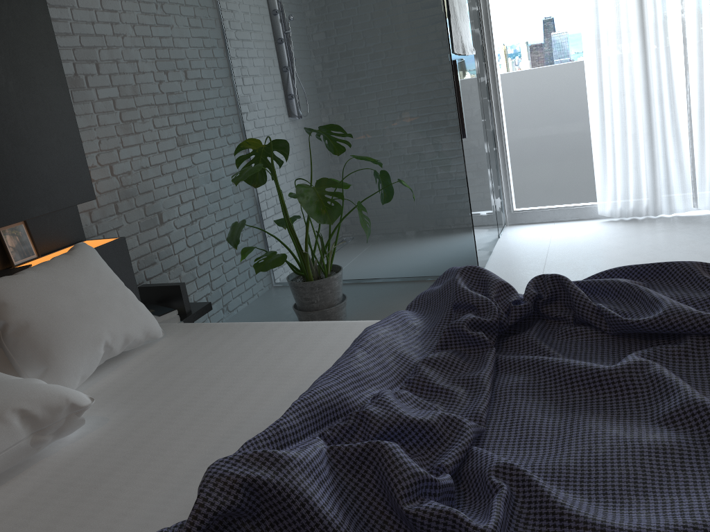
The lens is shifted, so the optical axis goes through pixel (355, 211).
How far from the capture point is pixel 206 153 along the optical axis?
3.58 meters

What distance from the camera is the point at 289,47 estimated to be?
3.71 m

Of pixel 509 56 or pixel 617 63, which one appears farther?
pixel 509 56

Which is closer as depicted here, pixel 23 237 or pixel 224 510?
pixel 224 510

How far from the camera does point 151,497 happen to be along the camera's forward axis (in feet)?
4.21

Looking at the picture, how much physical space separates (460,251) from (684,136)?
5.89ft

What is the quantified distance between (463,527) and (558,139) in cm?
396

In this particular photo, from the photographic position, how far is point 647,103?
13.4 ft

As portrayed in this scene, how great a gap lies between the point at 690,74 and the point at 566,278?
3148mm

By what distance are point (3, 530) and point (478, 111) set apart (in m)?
3.42

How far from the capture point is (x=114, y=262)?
2.45 meters

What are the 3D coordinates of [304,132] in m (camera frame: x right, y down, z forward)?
(-0.31, -0.49, 3.81)

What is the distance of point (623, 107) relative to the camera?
413 centimetres

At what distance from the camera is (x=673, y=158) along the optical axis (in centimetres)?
413

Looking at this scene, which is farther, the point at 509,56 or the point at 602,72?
the point at 509,56

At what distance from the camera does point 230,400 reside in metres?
1.66

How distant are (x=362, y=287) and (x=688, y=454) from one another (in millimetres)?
2864

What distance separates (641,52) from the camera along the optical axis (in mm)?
4045

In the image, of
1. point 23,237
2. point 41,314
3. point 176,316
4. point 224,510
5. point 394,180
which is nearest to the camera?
point 224,510

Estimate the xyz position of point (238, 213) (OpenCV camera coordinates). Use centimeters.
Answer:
(-73, 1, 384)

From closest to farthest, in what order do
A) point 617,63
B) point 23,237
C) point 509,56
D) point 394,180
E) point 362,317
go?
point 23,237 < point 362,317 < point 394,180 < point 617,63 < point 509,56

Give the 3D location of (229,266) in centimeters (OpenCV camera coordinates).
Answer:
(-76, 33, 370)

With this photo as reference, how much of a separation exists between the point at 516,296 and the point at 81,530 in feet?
3.64
